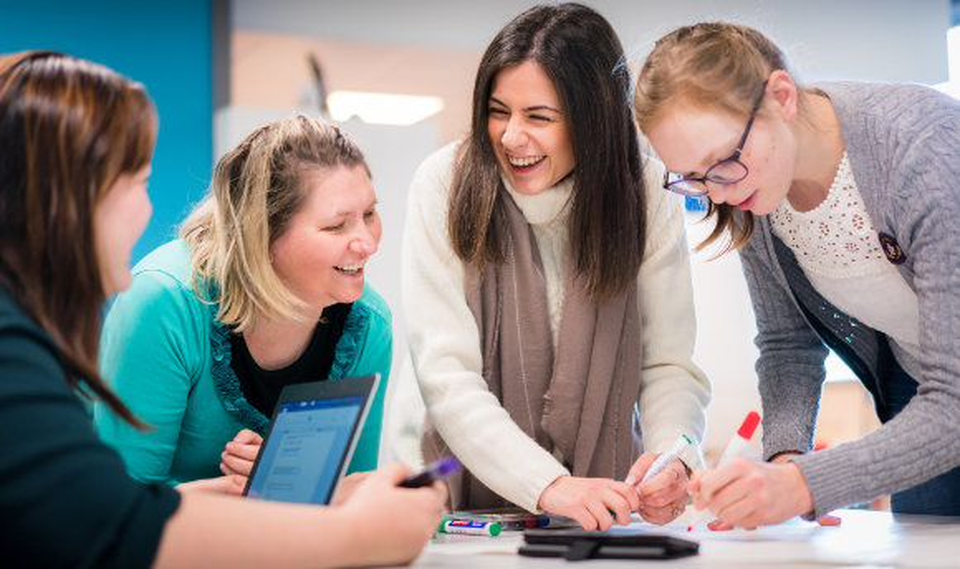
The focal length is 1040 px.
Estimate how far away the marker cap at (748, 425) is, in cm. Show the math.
Edges: (757, 411), (741, 438)
Real span ≈ 4.7 cm
Span in pixels = √((757 - 741)² + (438 - 411)²) = 31 px
Depth = focal length × real span / span in pixels = 1040 × 4.7 / 31 = 157.7 cm
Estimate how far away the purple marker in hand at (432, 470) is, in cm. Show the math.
Edges: (401, 488), (456, 458)
Real span ≈ 5.9 cm
Span in pixels = √((456 - 401)² + (488 - 458)²) = 63 px
Depth = focal length × real span / span in pixels = 1040 × 5.9 / 63 = 97.4 cm
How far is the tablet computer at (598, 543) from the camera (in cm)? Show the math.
Edges: (520, 546), (699, 545)
Real span ≈ 19.1 cm
Span in pixels = √((699 - 520)² + (546 - 545)²) = 179 px
Depth = focal length × real span / span in pixels = 1040 × 19.1 / 179 = 111.0 cm
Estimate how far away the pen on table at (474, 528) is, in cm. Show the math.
Edges: (439, 526), (502, 529)
Real span ≈ 8.3 cm
Span in pixels = √((502 - 439)² + (529 - 526)²) = 63 px
Depth = focal length × real span / span in pixels = 1040 × 8.3 / 63 = 137.0 cm
